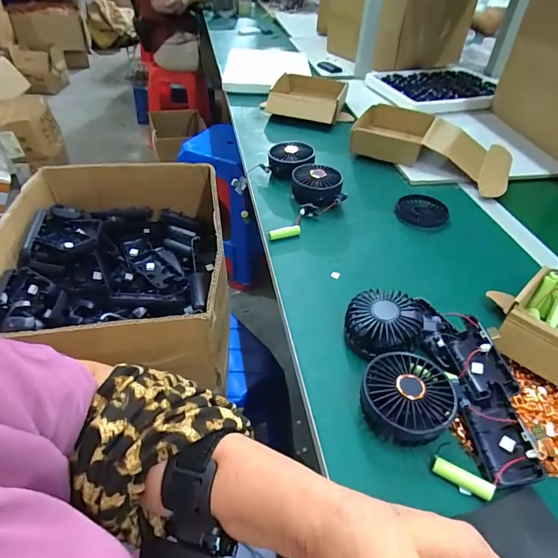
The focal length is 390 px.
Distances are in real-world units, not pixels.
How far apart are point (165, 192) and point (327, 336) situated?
37.8 cm

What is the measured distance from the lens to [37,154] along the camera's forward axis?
1756 millimetres

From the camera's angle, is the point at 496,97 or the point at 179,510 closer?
the point at 179,510

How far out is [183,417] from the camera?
0.876 ft

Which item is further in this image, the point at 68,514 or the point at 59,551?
the point at 68,514

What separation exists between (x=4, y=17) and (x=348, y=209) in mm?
2542

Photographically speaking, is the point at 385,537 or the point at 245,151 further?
the point at 245,151

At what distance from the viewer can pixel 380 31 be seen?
1.086m

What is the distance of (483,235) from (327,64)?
0.905 m

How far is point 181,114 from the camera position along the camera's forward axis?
2.052 m

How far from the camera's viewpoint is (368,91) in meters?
1.133

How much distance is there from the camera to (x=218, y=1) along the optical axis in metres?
1.859

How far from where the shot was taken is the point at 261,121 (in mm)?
940

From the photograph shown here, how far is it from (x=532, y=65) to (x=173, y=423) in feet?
3.481

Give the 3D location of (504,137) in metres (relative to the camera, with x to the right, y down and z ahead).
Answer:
(0.577, -0.362, 1.012)

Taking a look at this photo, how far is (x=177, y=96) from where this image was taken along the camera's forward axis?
219.3cm

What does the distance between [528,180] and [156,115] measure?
1.870 meters

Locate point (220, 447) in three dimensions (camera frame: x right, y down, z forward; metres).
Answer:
(-0.037, 0.107, 0.252)

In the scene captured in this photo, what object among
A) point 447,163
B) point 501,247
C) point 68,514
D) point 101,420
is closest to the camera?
point 68,514

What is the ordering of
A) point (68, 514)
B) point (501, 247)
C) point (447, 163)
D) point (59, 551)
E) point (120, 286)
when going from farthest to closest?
point (447, 163) → point (501, 247) → point (120, 286) → point (68, 514) → point (59, 551)

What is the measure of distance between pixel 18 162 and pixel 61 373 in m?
1.883

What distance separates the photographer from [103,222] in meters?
0.569

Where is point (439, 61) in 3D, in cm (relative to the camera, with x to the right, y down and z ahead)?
(49.9, -67.5, 122.8)
